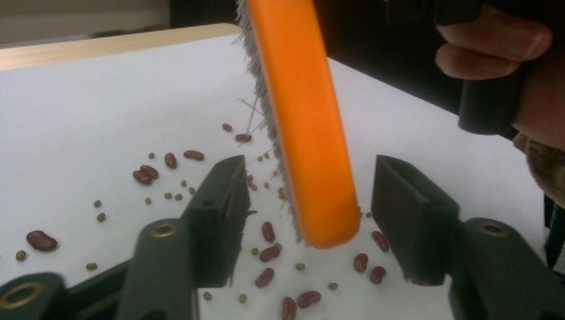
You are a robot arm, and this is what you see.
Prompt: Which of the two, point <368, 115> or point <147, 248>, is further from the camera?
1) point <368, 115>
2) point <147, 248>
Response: 1

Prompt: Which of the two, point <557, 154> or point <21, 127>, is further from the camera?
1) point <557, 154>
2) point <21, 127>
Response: 2

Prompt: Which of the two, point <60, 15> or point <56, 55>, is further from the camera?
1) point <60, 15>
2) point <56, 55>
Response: 1

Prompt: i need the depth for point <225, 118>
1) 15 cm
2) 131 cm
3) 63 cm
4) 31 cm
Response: 4

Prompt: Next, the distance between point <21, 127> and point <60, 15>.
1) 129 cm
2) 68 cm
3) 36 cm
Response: 1

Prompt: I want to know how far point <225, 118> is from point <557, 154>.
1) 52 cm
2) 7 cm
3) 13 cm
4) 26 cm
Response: 4

